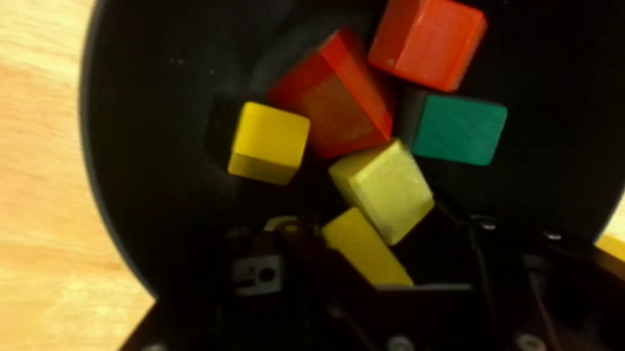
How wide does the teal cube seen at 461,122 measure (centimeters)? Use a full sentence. Side to side, the width of the teal cube seen at 461,122 is about 2.1 centimeters.
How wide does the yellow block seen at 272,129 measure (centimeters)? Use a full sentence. Side to side, the width of the yellow block seen at 272,129 is about 2.5 centimeters.
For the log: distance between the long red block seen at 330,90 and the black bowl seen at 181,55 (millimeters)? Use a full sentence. The long red block seen at 330,90 and the black bowl seen at 181,55 are 52 millimeters apart.
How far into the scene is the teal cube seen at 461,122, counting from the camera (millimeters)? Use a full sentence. The teal cube seen at 461,122 has a depth from the camera of 117 millimeters.
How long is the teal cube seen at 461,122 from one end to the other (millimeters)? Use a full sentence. From one end to the other, the teal cube seen at 461,122 is roughly 33 millimeters.
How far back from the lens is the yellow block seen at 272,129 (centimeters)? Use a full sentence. The yellow block seen at 272,129 has a depth from the camera of 12.4 centimeters.
